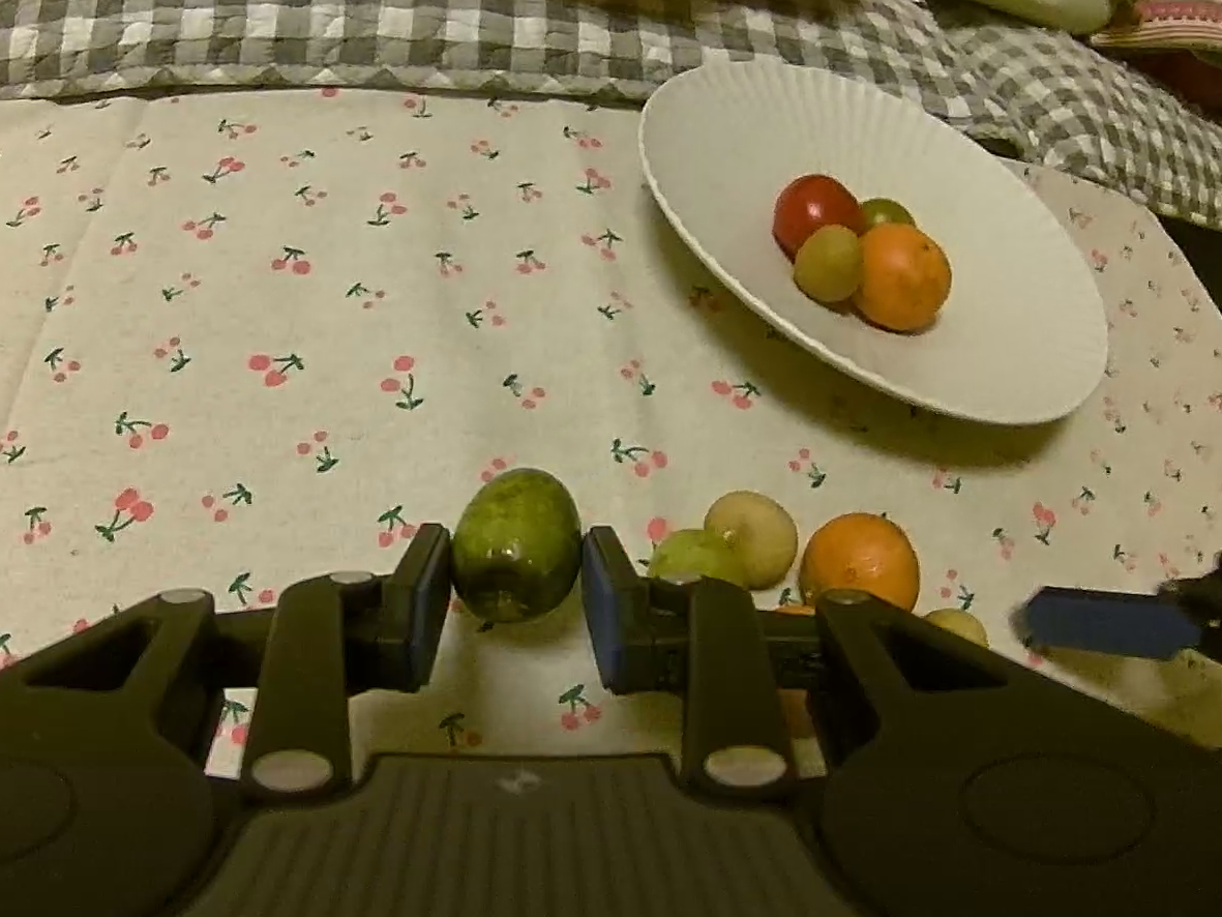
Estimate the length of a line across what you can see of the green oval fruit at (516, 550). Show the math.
Actual size: about 3.1 cm
Endpoints: (516, 468), (516, 622)
Apparent size = 622 - 468 = 154 px
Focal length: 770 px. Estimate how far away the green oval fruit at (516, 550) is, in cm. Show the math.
Distance = focal length * actual size / apparent size = 770 * 3.1 / 154 = 15.5 cm
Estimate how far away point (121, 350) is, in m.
0.229
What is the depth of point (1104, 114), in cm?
40.8
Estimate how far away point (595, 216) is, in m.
0.297
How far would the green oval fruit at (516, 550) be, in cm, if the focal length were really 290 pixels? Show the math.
Distance = focal length * actual size / apparent size = 290 * 3.1 / 154 = 5.8 cm
